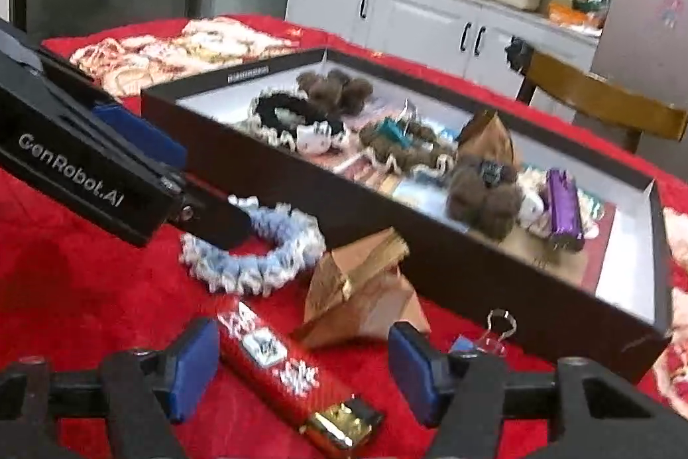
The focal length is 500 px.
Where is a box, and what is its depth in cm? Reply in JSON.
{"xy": [602, 307], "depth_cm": 17.5}
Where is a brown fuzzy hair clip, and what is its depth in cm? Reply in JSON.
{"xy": [337, 94], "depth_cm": 36.9}
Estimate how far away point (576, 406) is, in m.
0.067
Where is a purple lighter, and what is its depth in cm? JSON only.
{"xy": [562, 196], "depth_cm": 27.6}
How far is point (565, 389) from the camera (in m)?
0.074
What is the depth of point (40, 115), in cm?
11.9
